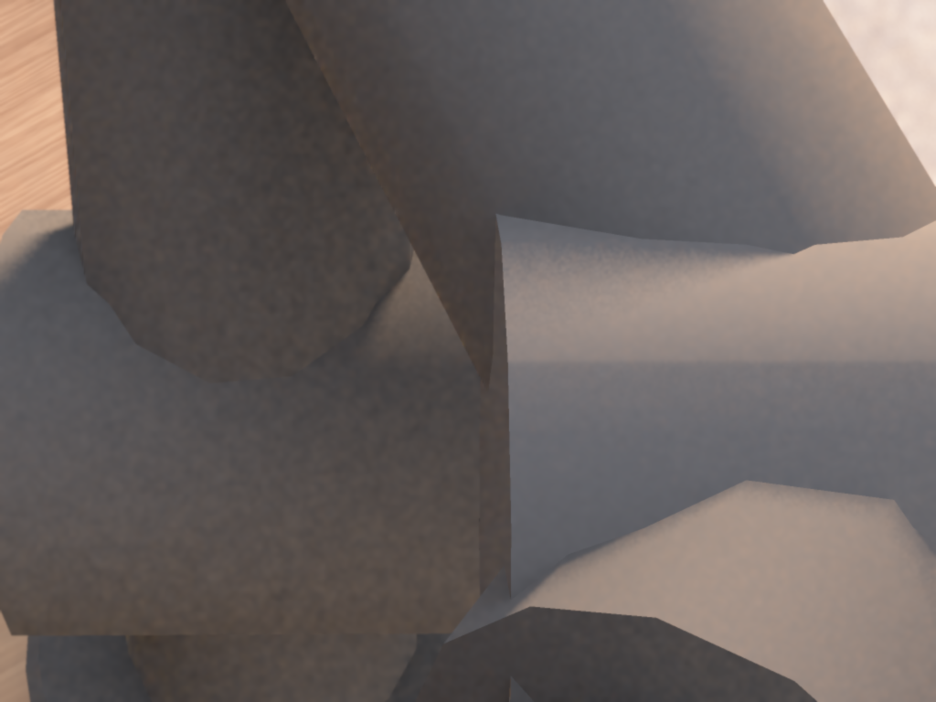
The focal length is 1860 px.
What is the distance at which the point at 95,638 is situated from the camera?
1.686ft

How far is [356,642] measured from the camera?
0.47 meters

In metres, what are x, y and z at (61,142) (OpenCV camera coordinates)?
(-0.159, -0.082, 0.725)

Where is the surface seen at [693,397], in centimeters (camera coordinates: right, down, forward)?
(3.0, 0.6, 24.9)

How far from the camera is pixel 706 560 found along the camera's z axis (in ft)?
0.77

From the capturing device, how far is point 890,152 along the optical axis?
28.4 cm

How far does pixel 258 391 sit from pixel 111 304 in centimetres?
3.9

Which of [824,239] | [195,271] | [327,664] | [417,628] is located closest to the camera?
[824,239]

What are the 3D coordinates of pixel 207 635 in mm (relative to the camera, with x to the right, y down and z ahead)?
(-64, 70, 459)

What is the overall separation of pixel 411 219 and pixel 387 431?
0.11 metres

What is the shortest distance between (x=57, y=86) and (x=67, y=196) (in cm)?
6.9

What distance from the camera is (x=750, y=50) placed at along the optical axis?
27.9 cm

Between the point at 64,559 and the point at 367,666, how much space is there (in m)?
0.10

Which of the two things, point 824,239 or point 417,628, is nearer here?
point 824,239

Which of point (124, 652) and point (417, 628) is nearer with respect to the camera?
point (417, 628)

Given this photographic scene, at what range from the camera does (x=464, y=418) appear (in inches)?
16.13

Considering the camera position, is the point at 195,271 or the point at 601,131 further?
the point at 195,271

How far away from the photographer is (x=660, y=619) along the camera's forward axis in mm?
225

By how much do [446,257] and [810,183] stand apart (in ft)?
0.20

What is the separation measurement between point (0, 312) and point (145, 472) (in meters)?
0.05

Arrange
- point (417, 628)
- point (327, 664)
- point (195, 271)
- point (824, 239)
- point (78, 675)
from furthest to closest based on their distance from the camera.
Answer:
point (78, 675), point (327, 664), point (417, 628), point (195, 271), point (824, 239)

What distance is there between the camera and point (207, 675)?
471 mm

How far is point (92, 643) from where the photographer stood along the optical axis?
0.51m
